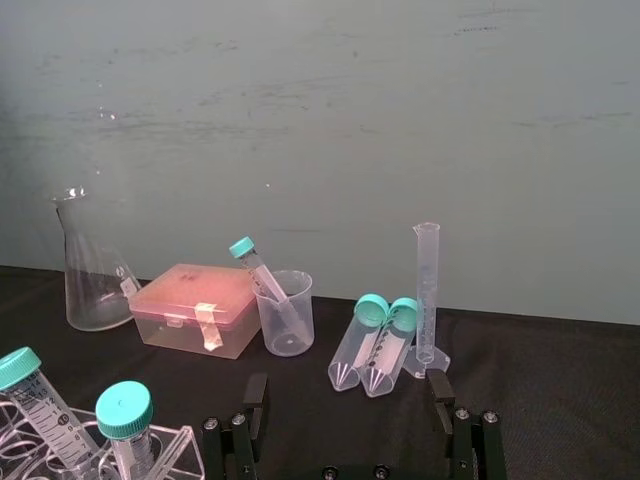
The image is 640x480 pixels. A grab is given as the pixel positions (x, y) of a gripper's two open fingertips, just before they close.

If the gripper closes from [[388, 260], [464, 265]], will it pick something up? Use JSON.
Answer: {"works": true}

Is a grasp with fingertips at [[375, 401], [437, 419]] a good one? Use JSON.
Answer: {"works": false, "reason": "misses"}

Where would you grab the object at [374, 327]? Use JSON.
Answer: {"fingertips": [[399, 263], [451, 267]]}

